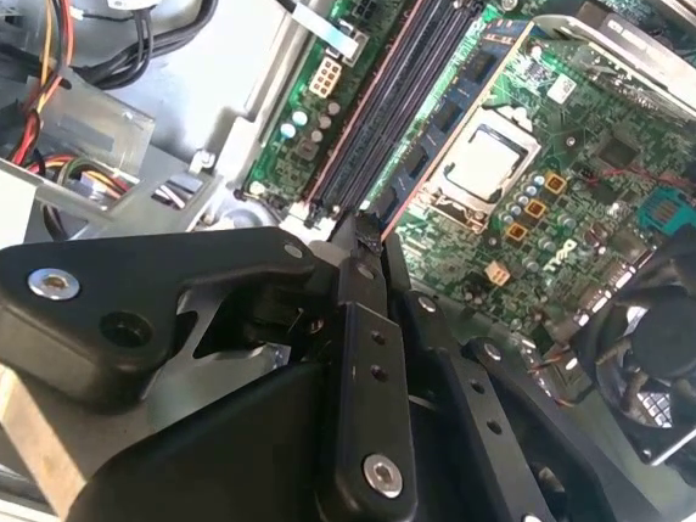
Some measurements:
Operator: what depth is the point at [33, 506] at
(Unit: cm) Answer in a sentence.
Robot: The estimated depth of the point at [33, 506] from the camera is 20.1 centimetres.
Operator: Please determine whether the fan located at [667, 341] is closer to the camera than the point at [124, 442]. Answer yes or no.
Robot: no
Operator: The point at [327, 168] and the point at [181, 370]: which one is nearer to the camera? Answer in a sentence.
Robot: In the comparison between the point at [327, 168] and the point at [181, 370], the closer to the camera is the point at [181, 370].
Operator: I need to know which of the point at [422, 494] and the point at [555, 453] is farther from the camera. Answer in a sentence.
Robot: Of the point at [422, 494] and the point at [555, 453], the camera is farther from the point at [555, 453].
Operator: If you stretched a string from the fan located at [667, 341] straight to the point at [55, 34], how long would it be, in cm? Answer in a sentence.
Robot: The real-world distance between the fan located at [667, 341] and the point at [55, 34] is approximately 32.8 centimetres.
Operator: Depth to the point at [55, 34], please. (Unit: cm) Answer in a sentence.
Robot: The point at [55, 34] lies at roughly 22.7 centimetres from the camera.
